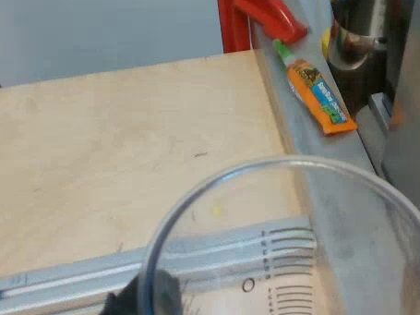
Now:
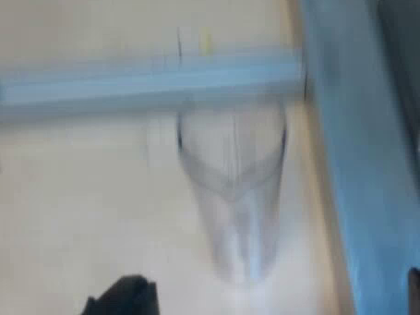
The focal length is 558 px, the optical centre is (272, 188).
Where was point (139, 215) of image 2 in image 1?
out of view
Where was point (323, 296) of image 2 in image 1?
out of view
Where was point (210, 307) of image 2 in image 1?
out of view
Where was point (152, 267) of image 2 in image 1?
out of view
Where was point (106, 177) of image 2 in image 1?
out of view
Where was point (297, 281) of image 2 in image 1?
out of view
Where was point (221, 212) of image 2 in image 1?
out of view
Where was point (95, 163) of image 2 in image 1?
out of view
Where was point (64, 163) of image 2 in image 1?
out of view
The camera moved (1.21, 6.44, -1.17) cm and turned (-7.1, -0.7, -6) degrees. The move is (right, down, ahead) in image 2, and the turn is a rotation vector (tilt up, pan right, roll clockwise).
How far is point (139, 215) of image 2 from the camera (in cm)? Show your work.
Same point in image 1: out of view, so can't triangulate
Depth by eye ≈ 37.3 cm
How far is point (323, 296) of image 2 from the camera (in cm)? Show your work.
Same point in image 1: out of view, so can't triangulate
Depth by eye ≈ 34.3 cm
